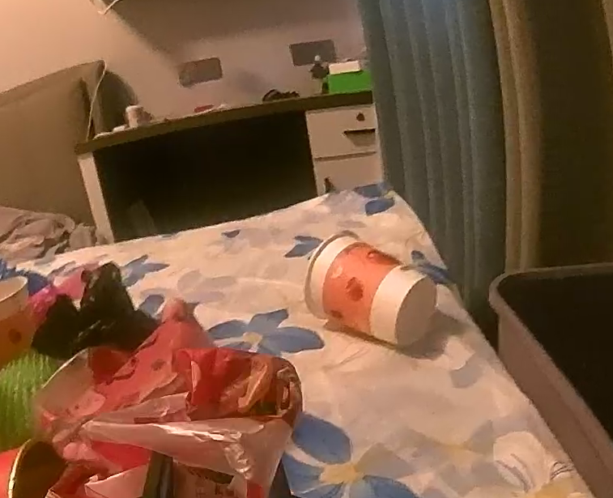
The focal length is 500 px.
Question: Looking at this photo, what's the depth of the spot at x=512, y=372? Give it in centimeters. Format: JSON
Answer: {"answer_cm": 28.4}

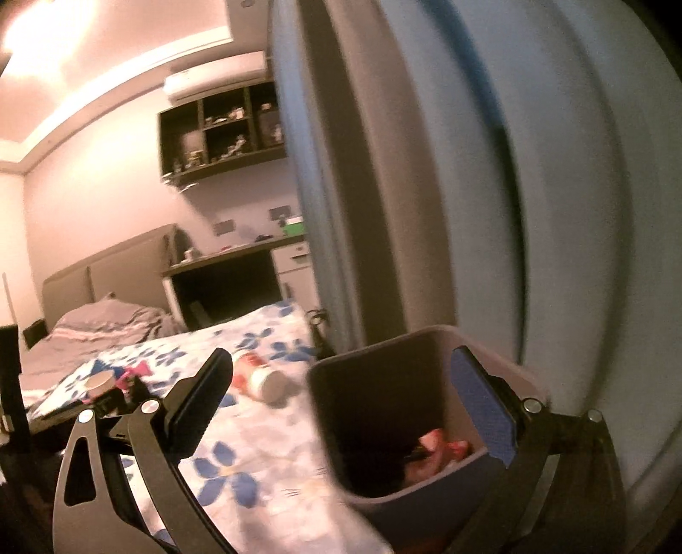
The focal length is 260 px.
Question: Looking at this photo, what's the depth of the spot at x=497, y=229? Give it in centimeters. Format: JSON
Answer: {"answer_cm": 23.8}

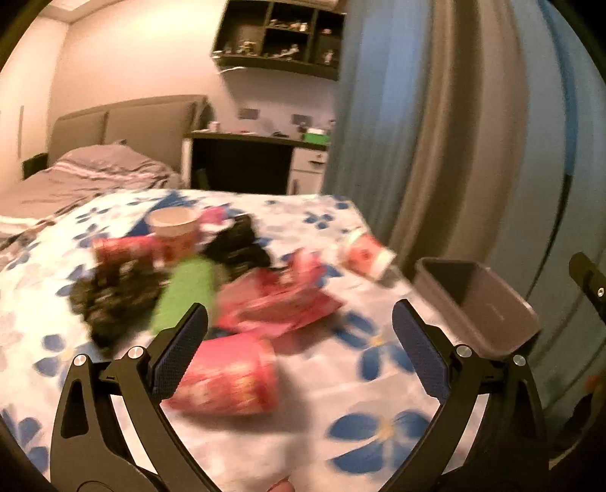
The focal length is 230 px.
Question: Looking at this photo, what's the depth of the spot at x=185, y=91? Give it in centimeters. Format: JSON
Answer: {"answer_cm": 146.9}

